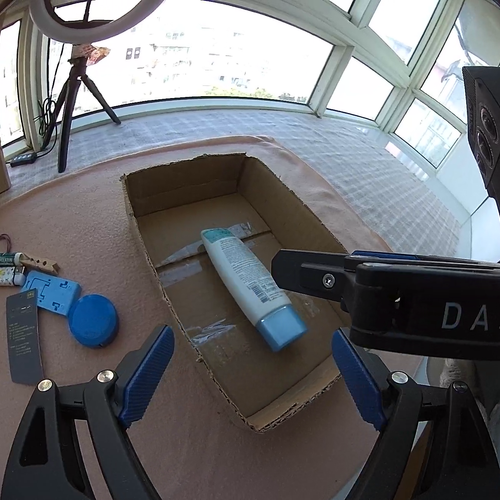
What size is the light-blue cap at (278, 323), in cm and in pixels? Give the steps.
True size ≈ 3.1 cm
Endpoints: (271, 312), (291, 342)
Size in pixels = sqrt((291 - 271)^2 + (342 - 312)^2) = 36 px
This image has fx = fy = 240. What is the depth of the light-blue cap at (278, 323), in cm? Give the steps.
Distance from the camera = focal length * true size / size in pixels = 240 * 3.1 / 36 = 20.7 cm
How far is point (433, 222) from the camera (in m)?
0.553
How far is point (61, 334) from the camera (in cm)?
16.1
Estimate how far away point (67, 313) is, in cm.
16.9
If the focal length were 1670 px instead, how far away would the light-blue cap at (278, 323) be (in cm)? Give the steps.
Distance from the camera = focal length * true size / size in pixels = 1670 * 3.1 / 36 = 143.8 cm
